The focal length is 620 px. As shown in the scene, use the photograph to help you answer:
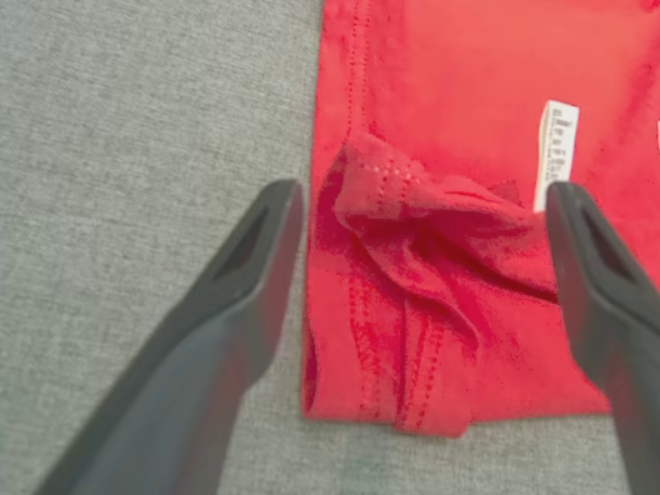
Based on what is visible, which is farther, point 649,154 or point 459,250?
point 649,154

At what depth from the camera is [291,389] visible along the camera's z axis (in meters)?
0.165

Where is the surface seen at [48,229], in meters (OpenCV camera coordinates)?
(-0.072, -0.005, 0.167)

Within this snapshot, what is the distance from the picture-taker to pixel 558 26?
253mm

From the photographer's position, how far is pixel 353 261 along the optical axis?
0.180 m

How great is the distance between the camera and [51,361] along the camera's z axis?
156 mm

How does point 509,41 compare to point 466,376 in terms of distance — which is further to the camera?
point 509,41

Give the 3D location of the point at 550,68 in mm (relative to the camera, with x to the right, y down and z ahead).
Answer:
(92, -74, 240)

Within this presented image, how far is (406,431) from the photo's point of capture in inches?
6.60

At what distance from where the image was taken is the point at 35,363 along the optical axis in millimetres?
155

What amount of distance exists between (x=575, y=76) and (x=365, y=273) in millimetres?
136

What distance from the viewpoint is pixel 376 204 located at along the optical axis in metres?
0.169

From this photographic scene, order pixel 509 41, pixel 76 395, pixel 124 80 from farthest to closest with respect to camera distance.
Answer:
pixel 509 41, pixel 124 80, pixel 76 395

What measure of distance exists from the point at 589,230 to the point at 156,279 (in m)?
0.115

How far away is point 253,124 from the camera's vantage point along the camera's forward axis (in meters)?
0.194

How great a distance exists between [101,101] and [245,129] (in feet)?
0.138

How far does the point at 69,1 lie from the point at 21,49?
2.4 cm

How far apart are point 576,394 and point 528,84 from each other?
0.400 ft

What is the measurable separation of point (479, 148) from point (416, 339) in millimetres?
79

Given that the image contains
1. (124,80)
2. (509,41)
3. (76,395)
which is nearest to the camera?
(76,395)

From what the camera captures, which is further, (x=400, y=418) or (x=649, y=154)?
(x=649, y=154)

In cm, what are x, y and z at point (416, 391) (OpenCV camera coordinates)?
(2.3, 3.8, 16.6)

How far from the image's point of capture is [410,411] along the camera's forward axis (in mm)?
165
